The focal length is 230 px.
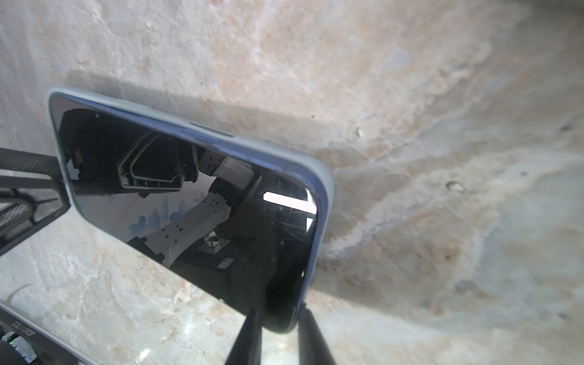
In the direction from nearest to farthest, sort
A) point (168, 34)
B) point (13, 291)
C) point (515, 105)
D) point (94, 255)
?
1. point (515, 105)
2. point (168, 34)
3. point (94, 255)
4. point (13, 291)

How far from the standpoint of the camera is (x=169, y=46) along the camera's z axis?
94mm

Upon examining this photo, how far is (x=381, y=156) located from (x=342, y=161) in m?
0.013

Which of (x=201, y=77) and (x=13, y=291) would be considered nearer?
(x=201, y=77)

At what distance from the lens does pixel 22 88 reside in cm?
13.5

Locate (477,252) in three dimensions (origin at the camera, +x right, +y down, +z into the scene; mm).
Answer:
(61, 22, 80)

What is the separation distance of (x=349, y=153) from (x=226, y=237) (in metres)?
0.061

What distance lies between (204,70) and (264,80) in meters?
0.026

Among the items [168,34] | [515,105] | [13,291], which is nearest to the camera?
[515,105]

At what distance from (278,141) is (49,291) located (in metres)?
0.299

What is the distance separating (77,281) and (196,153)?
198mm

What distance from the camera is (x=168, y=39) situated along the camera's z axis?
0.307ft

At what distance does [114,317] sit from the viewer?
18.7cm

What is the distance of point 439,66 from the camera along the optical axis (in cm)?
6.9

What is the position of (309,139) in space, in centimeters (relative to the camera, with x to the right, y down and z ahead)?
(0.6, -1.5, 8.7)

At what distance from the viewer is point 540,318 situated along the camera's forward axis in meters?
0.080

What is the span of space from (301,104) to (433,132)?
1.68 inches

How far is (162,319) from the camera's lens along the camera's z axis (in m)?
0.161

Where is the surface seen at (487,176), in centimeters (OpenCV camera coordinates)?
(5.8, -0.2, 7.3)

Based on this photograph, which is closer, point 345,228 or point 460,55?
point 460,55

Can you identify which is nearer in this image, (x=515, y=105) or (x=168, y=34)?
(x=515, y=105)

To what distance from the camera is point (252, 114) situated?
0.301 ft

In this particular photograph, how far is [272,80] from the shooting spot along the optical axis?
85mm
